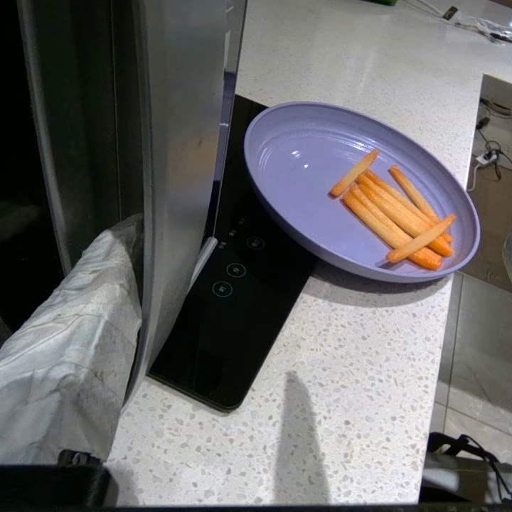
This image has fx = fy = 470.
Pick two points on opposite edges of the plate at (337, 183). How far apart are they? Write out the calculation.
Physical span ≈ 19.3 cm
Opposite edges: (245, 135), (473, 254)
Span in pixels = √((473 − 245)² + (254 − 135)²) = 257 px
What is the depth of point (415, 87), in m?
0.60
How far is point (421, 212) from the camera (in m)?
0.38
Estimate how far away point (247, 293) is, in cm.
29.0
